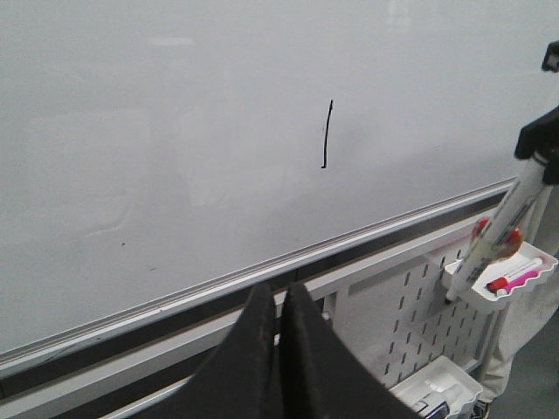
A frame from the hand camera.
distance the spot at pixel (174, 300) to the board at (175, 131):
14.9 cm
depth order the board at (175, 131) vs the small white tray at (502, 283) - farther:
The small white tray
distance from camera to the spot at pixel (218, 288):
38.7 cm
